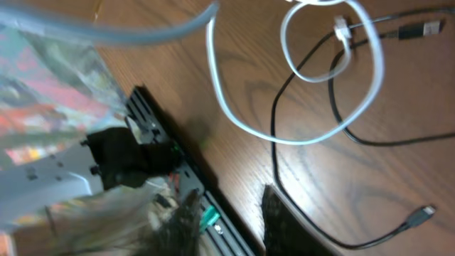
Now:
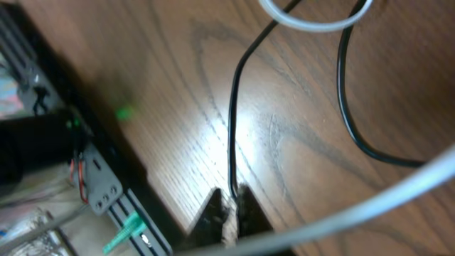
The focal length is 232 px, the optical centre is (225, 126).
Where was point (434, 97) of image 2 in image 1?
[386, 103]
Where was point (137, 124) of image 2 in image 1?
[212, 148]
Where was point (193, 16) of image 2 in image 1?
[246, 79]
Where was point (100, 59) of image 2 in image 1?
[190, 110]
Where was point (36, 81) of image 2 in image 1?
[154, 126]
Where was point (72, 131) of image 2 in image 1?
[174, 153]
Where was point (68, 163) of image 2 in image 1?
[168, 176]
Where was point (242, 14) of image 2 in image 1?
[273, 75]
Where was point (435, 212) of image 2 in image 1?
[409, 174]
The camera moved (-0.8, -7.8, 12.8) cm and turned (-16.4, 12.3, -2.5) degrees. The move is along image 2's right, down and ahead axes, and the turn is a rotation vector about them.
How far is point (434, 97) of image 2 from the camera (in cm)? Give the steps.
Same point in image 1: (386, 103)
Lens distortion: small
With the camera's turn undone = (386, 103) rotated by (16.4, -12.3, 2.5) degrees = (330, 45)
Disparity in x = 330 - 434 = -104 px
Pixels from centre = 330 - 225 = 105 px
Depth = (focal length * move right - pixels from centre * move ahead) / disparity = (232 * (-0.8) - 105 * 12.8) / (-104) = (-185.6 - 1344) / (-104) = -1529.6 / (-104) = 14.7 cm
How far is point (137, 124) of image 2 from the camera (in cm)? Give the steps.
Same point in image 1: (212, 148)
Lens distortion: small
With the camera's turn undone = (212, 148) rotated by (16.4, -12.3, 2.5) degrees = (160, 79)
Disparity in y = 79 - 124 = -45 px
Pixels from centre = 79 - 126 = -47 px
Depth = (focal length * move down - pixels from centre * move ahead) / disparity = (232 * (-7.8) - (-47) * 12.8) / (-45) = (-1809.6 - (-601.6)) / (-45) = -1208 / (-45) = 26.8 cm
